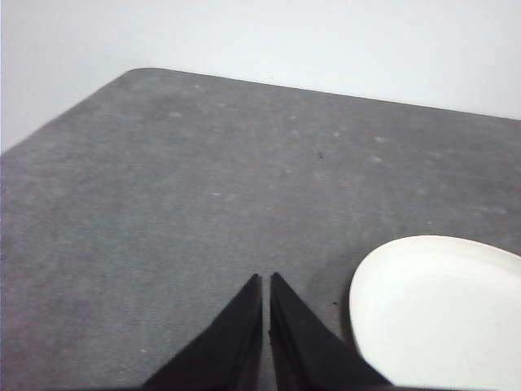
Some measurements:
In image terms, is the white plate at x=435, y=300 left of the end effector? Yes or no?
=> no
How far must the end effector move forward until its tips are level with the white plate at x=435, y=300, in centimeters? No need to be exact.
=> 14 cm
